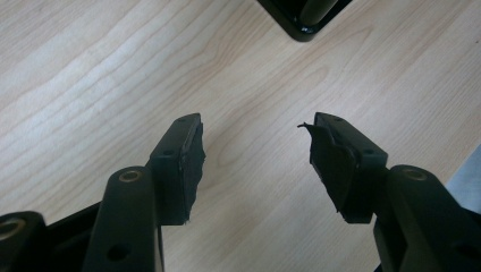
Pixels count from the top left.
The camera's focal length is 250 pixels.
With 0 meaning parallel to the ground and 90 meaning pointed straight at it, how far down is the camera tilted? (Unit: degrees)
81 degrees

